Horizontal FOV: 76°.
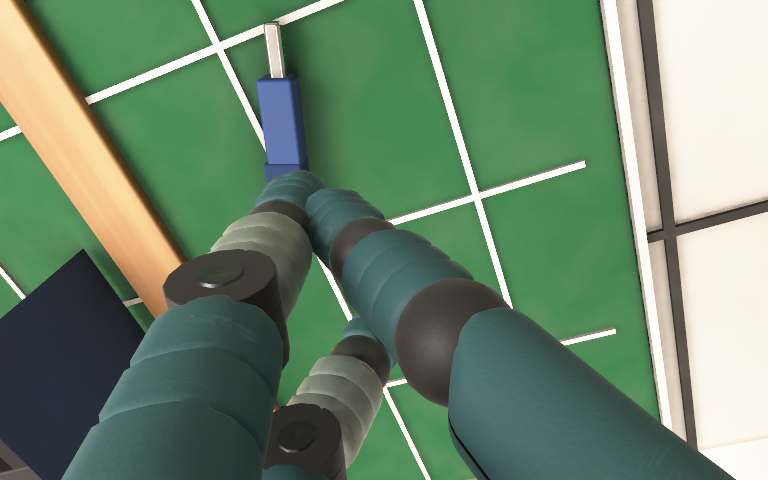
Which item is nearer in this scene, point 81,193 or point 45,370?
point 45,370

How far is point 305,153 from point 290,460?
198 millimetres

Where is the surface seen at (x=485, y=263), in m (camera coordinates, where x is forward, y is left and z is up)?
(0.303, -0.062, -0.014)

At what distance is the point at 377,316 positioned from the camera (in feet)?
0.261

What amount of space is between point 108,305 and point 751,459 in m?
0.479

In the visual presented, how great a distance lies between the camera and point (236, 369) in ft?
0.203

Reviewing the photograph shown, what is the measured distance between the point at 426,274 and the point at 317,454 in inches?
1.67

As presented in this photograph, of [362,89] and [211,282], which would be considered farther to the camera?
[362,89]

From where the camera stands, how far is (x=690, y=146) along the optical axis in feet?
0.879

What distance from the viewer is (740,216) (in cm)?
28.2

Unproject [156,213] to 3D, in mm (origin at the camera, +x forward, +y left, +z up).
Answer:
(292, 134, 16)

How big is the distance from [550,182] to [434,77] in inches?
3.44

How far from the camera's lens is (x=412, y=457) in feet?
1.278

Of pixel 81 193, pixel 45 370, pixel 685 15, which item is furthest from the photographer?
pixel 81 193

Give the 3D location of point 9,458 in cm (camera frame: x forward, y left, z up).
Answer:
(33.0, 24.9, -14.5)

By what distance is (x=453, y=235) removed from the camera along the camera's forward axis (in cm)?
29.4

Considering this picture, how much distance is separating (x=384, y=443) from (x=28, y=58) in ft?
1.096

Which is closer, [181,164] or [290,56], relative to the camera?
[290,56]

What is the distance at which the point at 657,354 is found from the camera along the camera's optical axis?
0.324 meters

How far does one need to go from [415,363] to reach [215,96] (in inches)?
9.15

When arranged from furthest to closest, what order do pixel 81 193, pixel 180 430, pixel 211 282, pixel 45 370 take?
pixel 81 193 → pixel 45 370 → pixel 211 282 → pixel 180 430

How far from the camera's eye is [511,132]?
0.263 metres

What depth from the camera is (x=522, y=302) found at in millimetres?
315
